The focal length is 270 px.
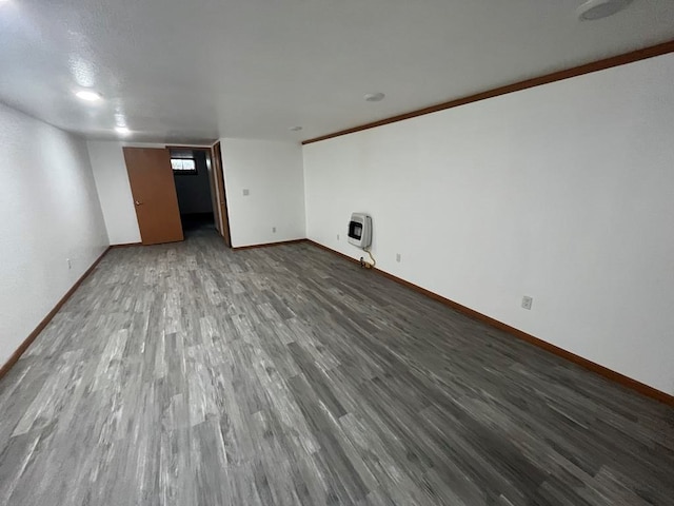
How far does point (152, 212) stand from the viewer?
6.03 meters

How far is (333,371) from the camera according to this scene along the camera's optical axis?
210 centimetres

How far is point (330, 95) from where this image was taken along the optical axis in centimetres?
253

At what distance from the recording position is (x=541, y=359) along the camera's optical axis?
222cm

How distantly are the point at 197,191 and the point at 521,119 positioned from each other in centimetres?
1026

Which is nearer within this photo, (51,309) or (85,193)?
(51,309)

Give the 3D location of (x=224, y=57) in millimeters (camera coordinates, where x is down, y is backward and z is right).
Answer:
(-1225, -1686, -703)

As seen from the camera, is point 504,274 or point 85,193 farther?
point 85,193

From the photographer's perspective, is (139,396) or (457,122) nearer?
(139,396)

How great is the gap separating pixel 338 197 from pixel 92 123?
12.1 ft

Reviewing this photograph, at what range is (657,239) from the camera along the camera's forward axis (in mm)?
1742

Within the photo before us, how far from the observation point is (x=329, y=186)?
17.0 ft

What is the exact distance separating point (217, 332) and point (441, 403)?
6.80ft

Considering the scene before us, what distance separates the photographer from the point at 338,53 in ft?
5.49

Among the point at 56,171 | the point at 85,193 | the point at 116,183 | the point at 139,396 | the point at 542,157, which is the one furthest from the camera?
the point at 116,183

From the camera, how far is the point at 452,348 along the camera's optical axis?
7.81 ft

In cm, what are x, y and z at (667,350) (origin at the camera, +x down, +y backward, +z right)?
(64, -176, 216)

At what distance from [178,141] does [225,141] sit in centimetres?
130

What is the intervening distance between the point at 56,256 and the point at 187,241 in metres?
3.13

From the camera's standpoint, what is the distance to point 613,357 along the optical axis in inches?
78.3

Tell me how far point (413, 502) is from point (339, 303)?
2.10 meters

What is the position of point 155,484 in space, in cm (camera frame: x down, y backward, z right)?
(114, -132, -89)

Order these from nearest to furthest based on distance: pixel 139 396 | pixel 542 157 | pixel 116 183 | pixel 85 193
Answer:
pixel 139 396
pixel 542 157
pixel 85 193
pixel 116 183
